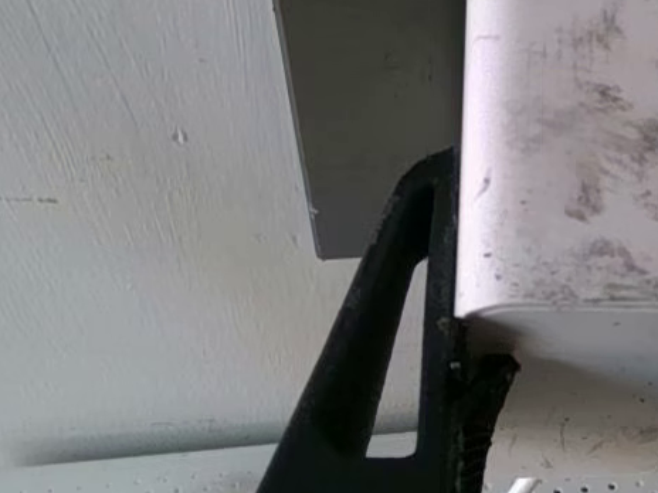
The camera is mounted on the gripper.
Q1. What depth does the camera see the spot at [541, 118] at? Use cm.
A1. 9.9 cm

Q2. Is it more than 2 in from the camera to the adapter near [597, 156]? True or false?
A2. true

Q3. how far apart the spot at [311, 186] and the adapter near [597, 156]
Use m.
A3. 0.071 m

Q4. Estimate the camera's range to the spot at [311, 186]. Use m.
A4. 0.159 m

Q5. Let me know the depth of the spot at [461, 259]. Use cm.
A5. 9.4 cm

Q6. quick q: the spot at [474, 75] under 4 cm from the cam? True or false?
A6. false

